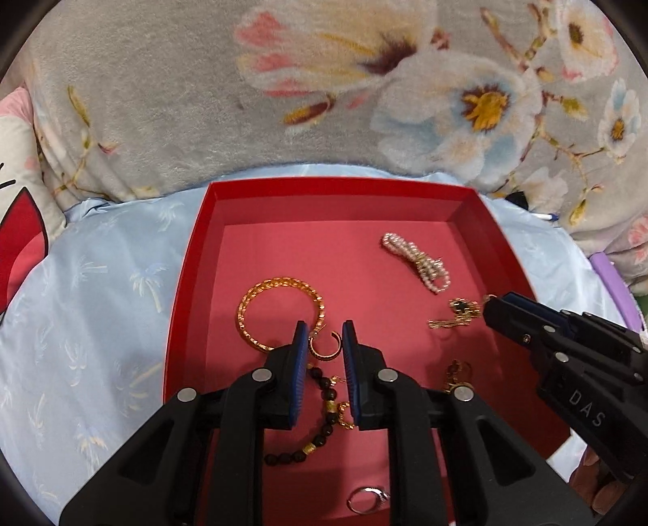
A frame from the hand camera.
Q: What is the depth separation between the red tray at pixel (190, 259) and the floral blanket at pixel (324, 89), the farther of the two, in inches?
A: 2 inches.
